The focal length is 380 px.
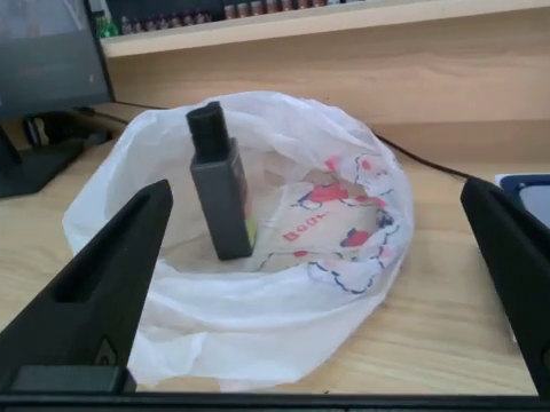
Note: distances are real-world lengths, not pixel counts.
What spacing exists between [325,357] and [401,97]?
445 millimetres

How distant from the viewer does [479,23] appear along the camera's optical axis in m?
0.474

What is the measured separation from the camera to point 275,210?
0.425m

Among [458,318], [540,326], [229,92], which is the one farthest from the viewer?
[229,92]

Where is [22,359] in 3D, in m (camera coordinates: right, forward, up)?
(-0.043, 0.065, -0.026)

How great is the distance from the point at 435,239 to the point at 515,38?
0.328m

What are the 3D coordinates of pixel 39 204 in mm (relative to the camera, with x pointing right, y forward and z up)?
(-338, 550, 3)

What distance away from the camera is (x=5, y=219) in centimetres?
53.1

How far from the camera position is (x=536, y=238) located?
3.57 inches

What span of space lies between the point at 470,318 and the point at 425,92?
38.8cm

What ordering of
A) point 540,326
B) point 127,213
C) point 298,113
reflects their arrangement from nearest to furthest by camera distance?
point 540,326
point 127,213
point 298,113

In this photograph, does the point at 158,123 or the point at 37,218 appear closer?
the point at 158,123

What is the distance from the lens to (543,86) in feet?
1.586

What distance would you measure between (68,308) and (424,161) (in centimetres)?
45.2

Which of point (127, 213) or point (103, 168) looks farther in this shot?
point (103, 168)

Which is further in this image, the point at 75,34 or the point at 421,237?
the point at 75,34

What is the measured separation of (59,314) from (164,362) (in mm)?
187

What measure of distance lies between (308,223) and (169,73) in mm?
430

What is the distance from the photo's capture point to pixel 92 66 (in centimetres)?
55.6

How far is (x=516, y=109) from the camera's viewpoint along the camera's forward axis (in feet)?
1.674

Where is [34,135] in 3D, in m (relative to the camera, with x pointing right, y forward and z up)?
(-0.454, 0.725, 0.134)

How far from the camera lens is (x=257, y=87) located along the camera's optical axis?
0.623m

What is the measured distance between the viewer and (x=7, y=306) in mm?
365
